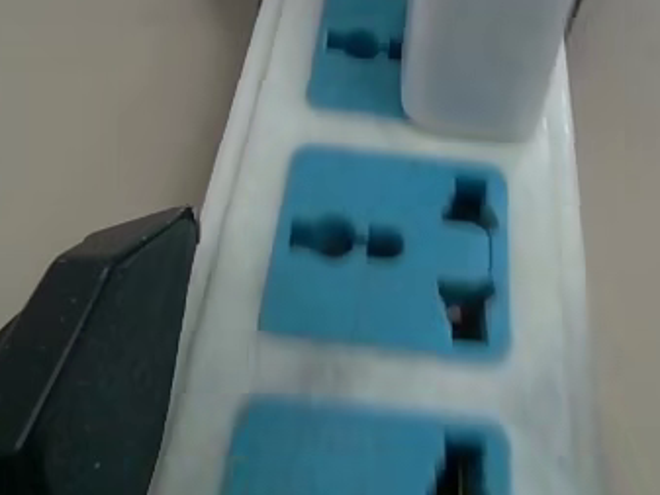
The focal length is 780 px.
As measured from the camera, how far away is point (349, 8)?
134 millimetres

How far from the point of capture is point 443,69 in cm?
11.0

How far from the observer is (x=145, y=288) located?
3.50 inches

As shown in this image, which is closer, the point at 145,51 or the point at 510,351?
the point at 510,351

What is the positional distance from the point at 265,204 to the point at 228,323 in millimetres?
20

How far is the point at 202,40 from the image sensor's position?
188mm

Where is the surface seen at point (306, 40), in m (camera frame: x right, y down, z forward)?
(-0.004, -0.036, 0.131)

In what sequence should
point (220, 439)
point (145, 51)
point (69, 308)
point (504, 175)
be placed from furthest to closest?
point (145, 51) > point (504, 175) > point (220, 439) > point (69, 308)

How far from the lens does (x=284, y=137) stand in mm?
119

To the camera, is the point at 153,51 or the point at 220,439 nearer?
the point at 220,439

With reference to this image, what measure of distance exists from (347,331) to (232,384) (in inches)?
0.63

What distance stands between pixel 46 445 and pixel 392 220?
60mm

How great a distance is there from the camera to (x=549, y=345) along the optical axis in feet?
0.332

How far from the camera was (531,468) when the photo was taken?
3.64 inches

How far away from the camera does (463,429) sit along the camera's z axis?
0.311 feet

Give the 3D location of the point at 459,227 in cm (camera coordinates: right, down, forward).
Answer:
(1.8, -0.3, 11.0)

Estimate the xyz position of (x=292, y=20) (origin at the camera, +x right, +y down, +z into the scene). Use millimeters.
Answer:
(-7, -40, 134)

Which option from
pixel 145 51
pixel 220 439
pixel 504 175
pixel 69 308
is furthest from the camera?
pixel 145 51

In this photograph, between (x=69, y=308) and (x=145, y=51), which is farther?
(x=145, y=51)

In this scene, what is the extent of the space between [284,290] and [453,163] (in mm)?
33

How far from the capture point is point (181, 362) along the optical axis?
3.88 inches
